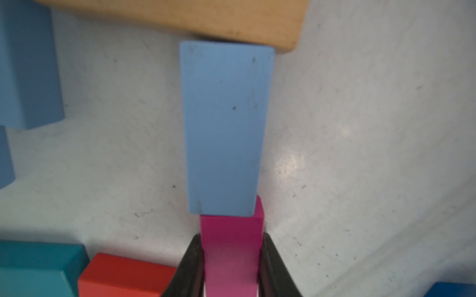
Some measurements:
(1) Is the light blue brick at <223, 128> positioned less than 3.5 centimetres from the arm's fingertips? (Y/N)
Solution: N.
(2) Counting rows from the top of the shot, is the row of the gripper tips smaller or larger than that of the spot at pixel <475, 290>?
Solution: Smaller.
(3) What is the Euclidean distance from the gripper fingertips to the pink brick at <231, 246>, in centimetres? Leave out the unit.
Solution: 1.8
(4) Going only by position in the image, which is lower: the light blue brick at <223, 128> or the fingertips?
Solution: The fingertips.
